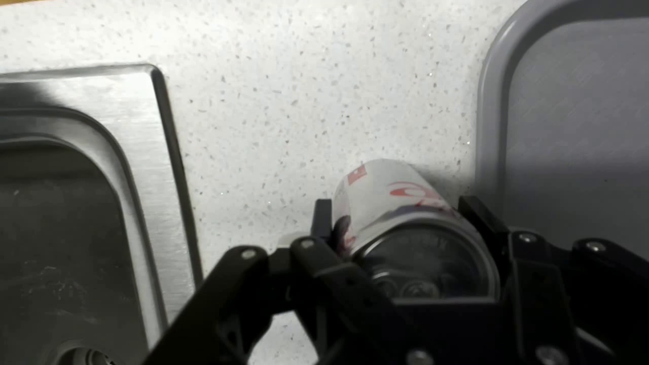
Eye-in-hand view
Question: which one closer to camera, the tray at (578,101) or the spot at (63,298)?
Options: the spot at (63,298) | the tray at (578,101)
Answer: the tray at (578,101)

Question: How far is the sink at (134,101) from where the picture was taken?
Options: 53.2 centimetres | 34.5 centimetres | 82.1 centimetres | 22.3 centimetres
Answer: 22.3 centimetres

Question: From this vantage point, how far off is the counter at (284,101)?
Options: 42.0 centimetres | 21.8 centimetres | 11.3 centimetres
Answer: 21.8 centimetres

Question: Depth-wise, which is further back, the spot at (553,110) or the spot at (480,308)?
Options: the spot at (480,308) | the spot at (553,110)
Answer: the spot at (553,110)

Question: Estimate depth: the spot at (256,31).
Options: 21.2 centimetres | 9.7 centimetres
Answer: 21.2 centimetres

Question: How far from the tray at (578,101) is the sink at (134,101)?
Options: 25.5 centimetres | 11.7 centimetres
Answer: 25.5 centimetres

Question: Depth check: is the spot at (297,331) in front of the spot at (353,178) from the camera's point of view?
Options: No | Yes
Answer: No

